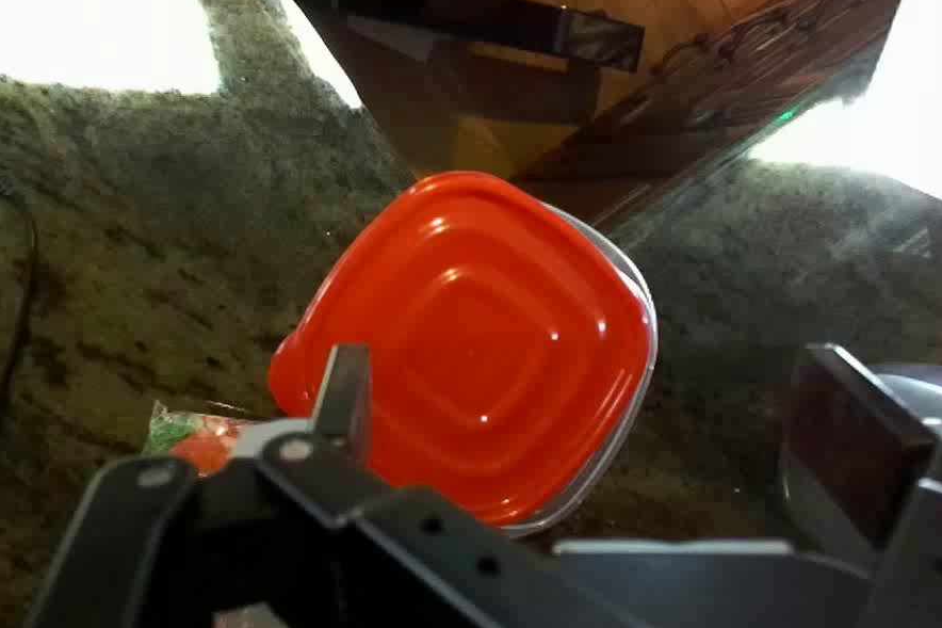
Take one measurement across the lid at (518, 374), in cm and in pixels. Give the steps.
True size ≈ 16.6 cm
Edges: (342, 256), (621, 443)
Apparent size = √((621 - 342)² + (443 - 256)²) = 336 px
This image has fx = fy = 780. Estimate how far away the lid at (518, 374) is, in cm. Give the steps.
Depth = focal length · true size / apparent size = 780 · 16.6 / 336 = 38.5 cm
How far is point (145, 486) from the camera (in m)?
0.10
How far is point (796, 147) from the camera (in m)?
0.47
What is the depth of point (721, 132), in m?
0.61
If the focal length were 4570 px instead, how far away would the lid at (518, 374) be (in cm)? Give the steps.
Depth = focal length · true size / apparent size = 4570 · 16.6 / 336 = 225.8 cm
